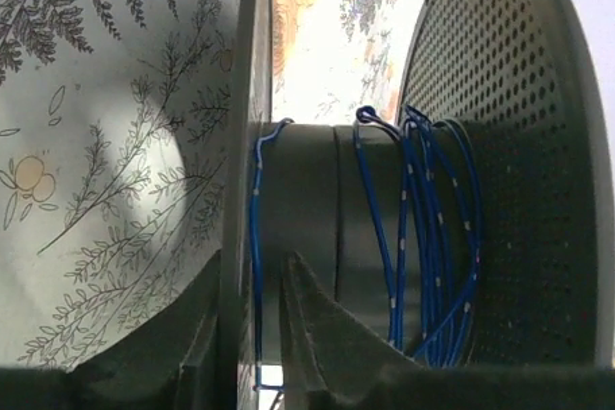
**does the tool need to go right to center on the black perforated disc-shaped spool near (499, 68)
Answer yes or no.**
Yes.

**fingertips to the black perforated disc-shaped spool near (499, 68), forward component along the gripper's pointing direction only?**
48 mm.

